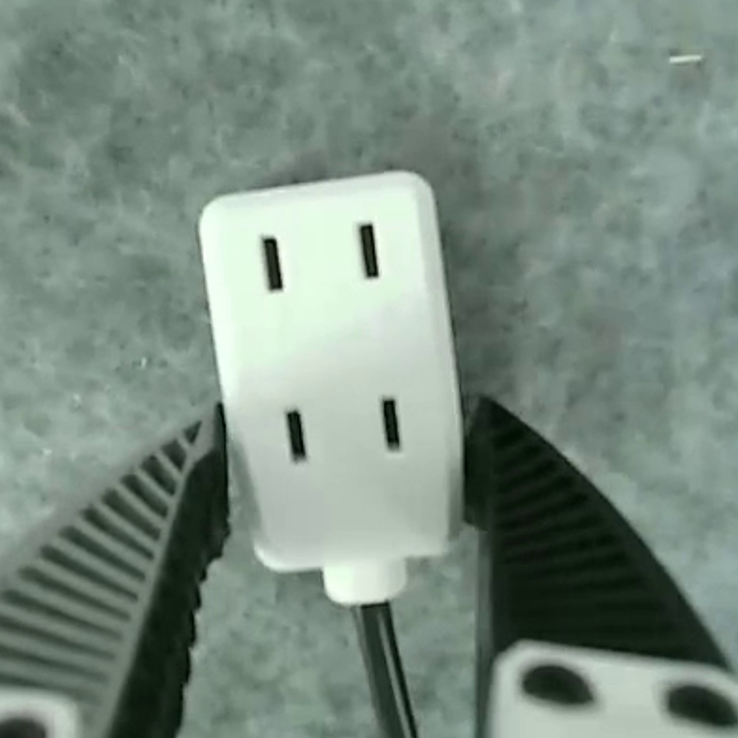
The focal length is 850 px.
[INFO] the tabletop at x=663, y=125 depth from viewpoint (centimeters): 12.2
[INFO] the four-slot socket depth from viewpoint (centimeters): 10.4
[INFO] the four-slot socket real width (centimeters): 2.9
